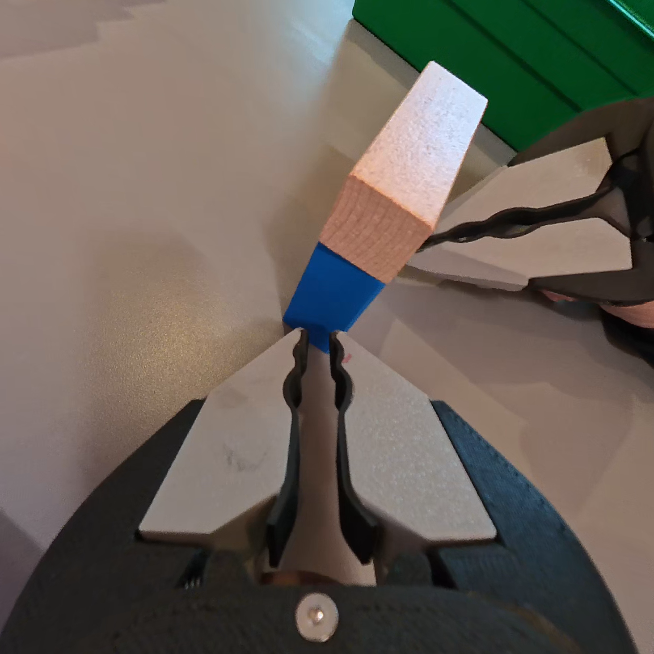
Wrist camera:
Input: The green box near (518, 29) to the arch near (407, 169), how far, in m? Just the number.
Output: 0.278
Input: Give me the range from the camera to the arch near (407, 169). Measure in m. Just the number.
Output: 0.117
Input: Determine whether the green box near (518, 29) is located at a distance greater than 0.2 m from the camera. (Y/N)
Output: Y.
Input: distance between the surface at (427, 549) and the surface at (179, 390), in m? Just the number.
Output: 0.120
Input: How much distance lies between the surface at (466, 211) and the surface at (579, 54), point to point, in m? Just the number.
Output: 0.210
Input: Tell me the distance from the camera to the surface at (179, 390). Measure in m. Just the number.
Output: 0.148
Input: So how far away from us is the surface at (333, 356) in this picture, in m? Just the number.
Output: 0.126
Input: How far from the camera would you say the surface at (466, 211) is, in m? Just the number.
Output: 0.183
